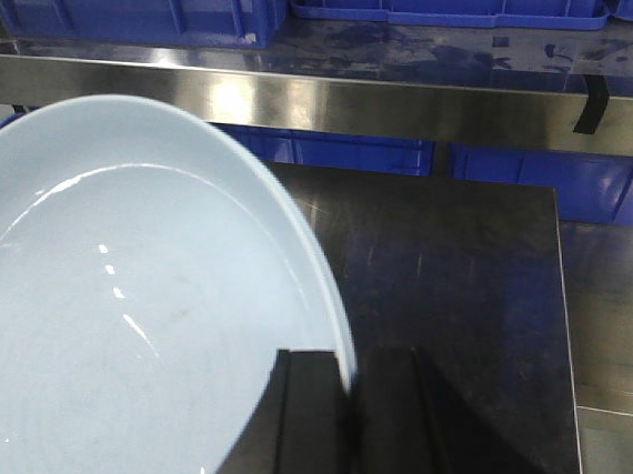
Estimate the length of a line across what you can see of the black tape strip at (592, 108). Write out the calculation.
Real span ≈ 5.6 cm
Edges: (587, 133), (599, 76)
Span in the image = √((599 − 587)² + (133 − 76)²) = 58 px
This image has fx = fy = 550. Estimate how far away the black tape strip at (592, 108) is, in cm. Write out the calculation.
Depth = focal length × real span ÷ span in the image = 550 × 5.6 ÷ 58 = 53.1 cm
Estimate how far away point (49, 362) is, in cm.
17.2
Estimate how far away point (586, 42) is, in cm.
59.7
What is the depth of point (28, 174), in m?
0.175
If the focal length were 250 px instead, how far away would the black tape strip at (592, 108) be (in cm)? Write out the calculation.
Depth = focal length × real span ÷ span in the image = 250 × 5.6 ÷ 58 = 24.1 cm
